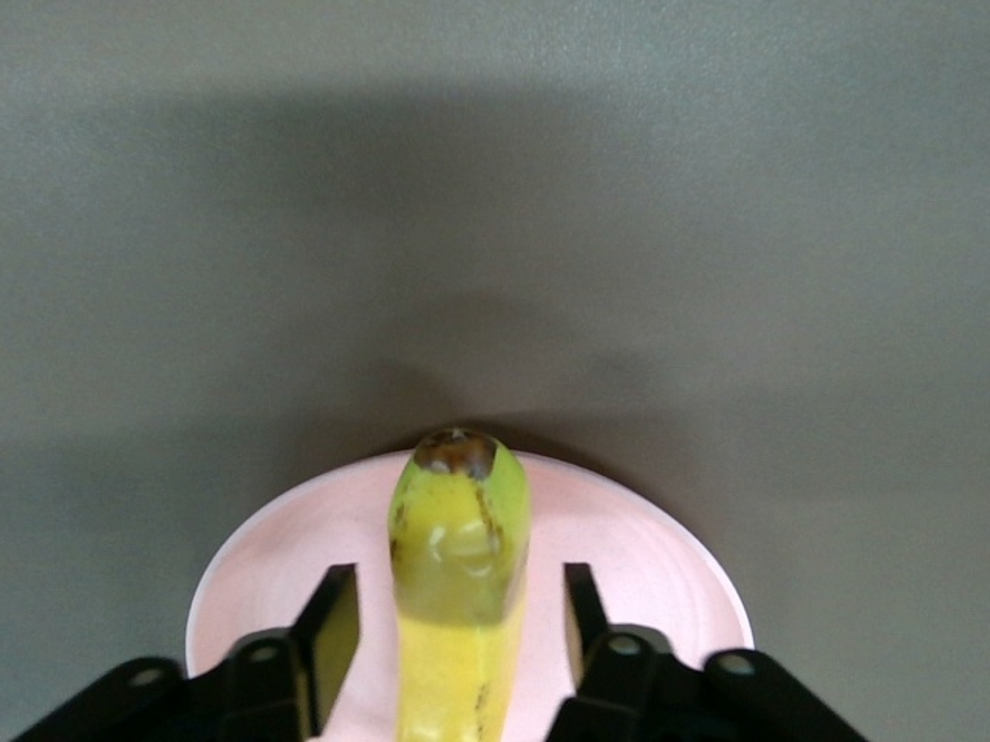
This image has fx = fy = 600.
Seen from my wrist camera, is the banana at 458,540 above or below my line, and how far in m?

up: 0.029 m

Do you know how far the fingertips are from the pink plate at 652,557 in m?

0.071 m

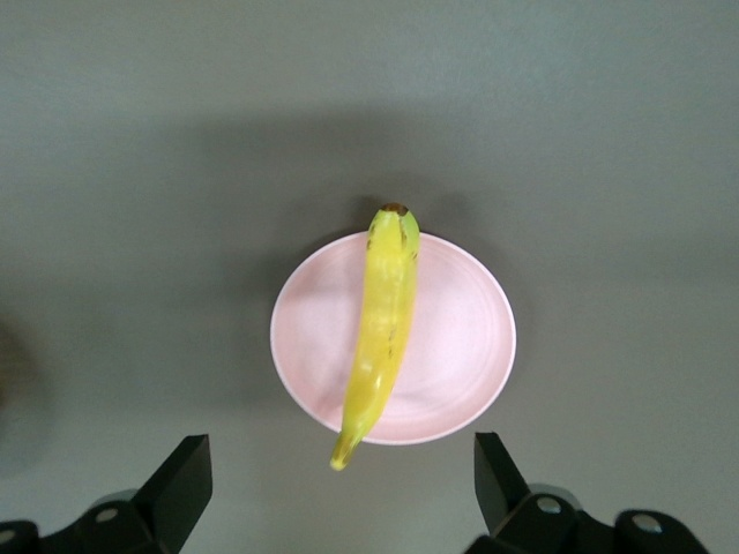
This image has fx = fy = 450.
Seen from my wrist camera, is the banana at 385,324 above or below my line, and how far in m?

up: 0.010 m

